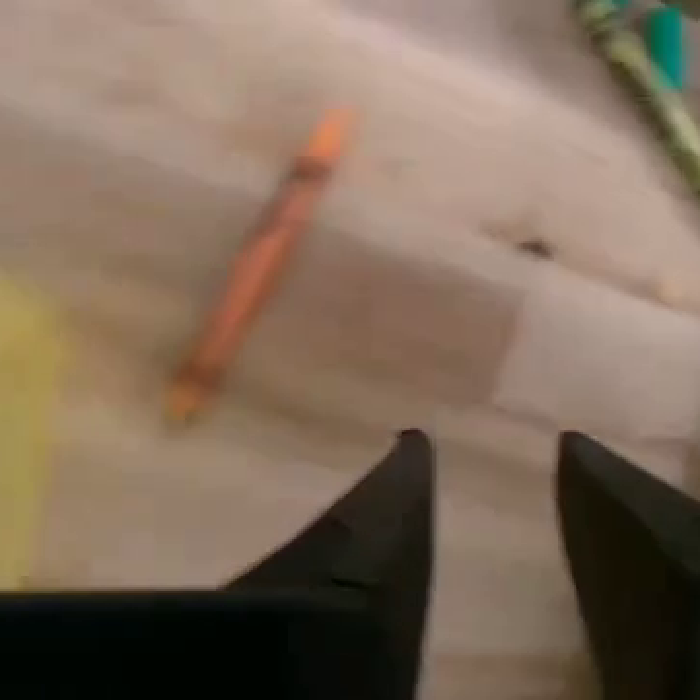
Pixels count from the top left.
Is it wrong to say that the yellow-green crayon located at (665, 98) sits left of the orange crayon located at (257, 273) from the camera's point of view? Yes.
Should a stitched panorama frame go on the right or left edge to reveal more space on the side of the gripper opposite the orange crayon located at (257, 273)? Right.
